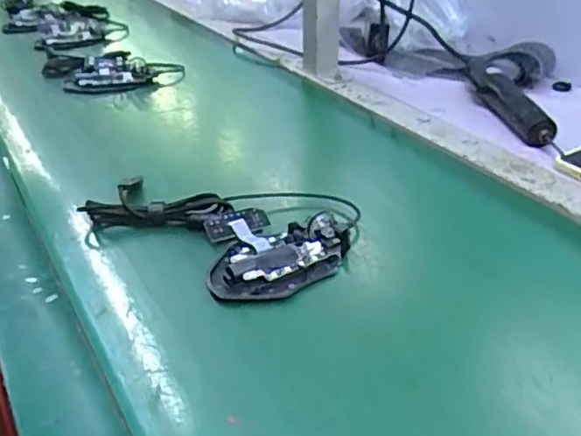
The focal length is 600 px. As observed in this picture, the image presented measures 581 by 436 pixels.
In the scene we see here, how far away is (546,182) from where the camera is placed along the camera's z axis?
22.09 inches

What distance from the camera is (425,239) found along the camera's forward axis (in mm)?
701

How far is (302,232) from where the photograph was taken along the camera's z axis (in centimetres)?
46.8

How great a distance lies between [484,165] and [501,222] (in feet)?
0.212

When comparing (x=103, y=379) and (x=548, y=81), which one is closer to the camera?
(x=103, y=379)

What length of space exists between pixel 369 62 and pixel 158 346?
0.583 m

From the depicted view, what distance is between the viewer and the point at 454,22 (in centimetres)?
88.5

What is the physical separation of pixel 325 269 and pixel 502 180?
231 mm

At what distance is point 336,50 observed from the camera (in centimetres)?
81.3

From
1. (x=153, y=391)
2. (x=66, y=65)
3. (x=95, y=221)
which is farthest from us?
(x=66, y=65)

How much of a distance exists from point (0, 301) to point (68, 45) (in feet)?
1.952

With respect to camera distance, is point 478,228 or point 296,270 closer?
point 296,270

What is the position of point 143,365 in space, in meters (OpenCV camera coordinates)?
(-0.092, 0.092, 0.374)

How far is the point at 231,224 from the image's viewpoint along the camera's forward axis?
481mm

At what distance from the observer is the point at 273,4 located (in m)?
1.025

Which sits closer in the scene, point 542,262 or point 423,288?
point 542,262

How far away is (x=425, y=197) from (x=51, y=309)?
0.442 m

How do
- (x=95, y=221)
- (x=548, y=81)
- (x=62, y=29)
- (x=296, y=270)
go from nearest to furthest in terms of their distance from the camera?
(x=296, y=270)
(x=95, y=221)
(x=548, y=81)
(x=62, y=29)

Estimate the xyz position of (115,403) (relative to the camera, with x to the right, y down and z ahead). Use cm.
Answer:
(-10.0, 10.6, 34.1)

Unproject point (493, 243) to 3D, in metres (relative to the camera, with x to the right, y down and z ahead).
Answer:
(0.197, 0.025, 0.577)

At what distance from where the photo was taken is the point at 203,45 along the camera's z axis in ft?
3.386

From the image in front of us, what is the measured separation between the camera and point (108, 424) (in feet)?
1.074

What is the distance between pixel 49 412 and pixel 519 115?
0.538 m
